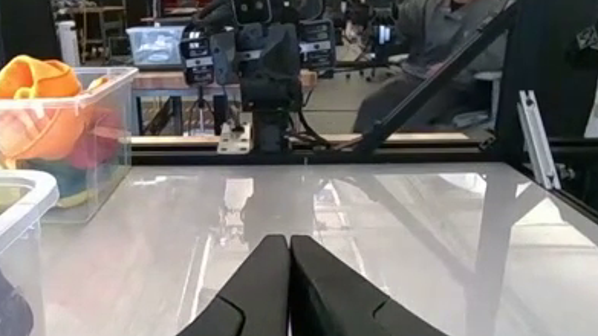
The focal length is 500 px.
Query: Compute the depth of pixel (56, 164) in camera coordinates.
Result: Depth: 0.553 m.
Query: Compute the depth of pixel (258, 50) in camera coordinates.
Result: Depth: 0.579 m.
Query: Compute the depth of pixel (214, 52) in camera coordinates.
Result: Depth: 0.580 m.
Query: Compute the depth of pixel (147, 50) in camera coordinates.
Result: Depth: 2.063 m.
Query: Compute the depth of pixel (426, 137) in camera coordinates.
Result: Depth: 0.859 m.
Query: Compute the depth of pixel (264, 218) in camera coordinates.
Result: Depth: 0.590 m.
